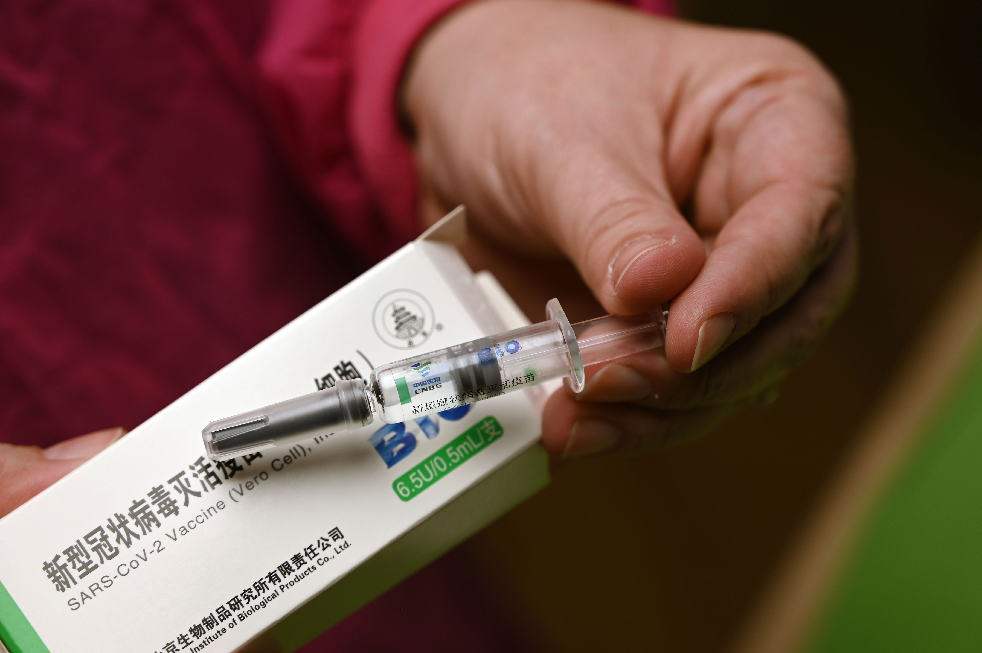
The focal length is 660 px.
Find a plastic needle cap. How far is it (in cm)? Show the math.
Pixel: (290, 420)
Endpoints: (205, 444), (366, 401)
Span in pixels = sqrt((366 - 205)^2 + (444 - 401)^2) = 167 px
True span: about 2.7 cm
Depth = focal length * true span / span in pixels = 660 * 2.7 / 167 = 10.7 cm
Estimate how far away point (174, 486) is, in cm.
11.0
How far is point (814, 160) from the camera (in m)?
0.133
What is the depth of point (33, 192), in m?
0.160
